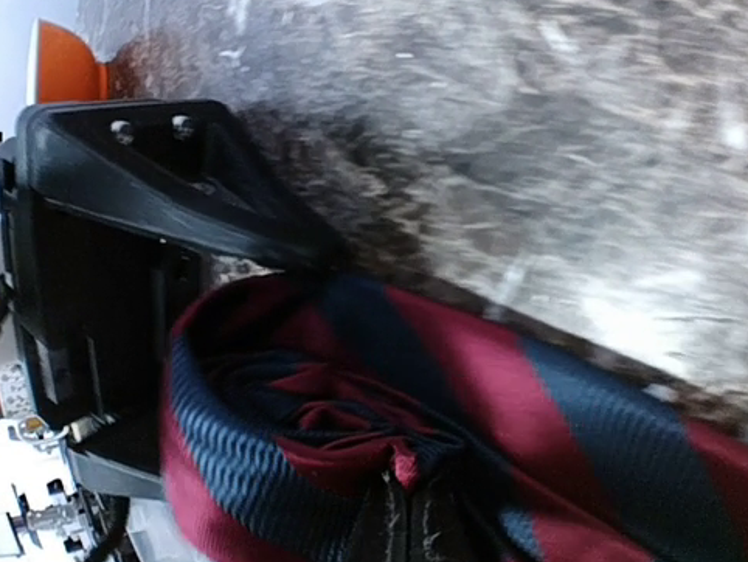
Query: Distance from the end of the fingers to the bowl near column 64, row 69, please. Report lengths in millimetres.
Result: 341 mm
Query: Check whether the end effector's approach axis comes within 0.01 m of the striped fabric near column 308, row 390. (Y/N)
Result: N
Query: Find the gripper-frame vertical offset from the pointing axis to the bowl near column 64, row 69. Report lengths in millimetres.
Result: 57 mm up
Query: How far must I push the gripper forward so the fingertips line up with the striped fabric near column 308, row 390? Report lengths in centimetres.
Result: 1.4 cm
